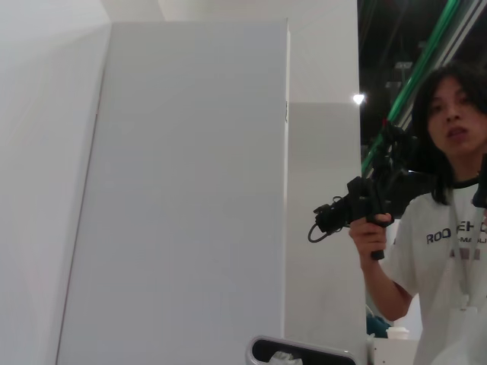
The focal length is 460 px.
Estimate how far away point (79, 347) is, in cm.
80.9
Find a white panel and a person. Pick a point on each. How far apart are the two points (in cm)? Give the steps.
White panel: at (189, 190), depth: about 88.1 cm
Person: at (445, 228), depth: about 100.8 cm
Offset in the image plane: about 54.5 cm
Depth offset = 100.8 - 88.1 = 12.7 cm
Straight-line distance = sqrt(offset in the image plane^2 + depth offset^2) = sqrt(54.5^2 + 12.7^2) = 56.0 cm
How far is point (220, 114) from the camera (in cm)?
92.9
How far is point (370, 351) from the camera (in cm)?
170.8
